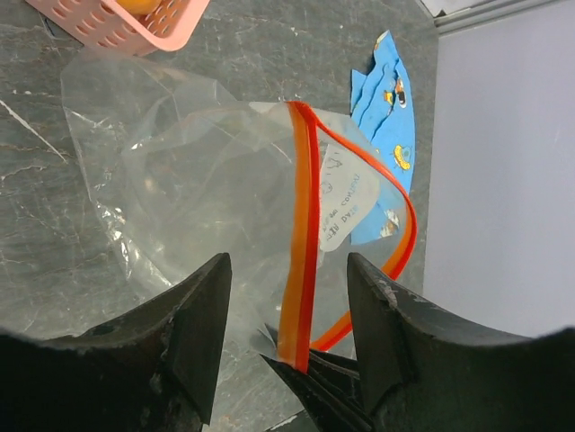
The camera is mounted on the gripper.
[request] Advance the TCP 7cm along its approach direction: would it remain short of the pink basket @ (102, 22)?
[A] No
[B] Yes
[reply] B
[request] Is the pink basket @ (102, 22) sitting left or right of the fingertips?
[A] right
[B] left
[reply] B
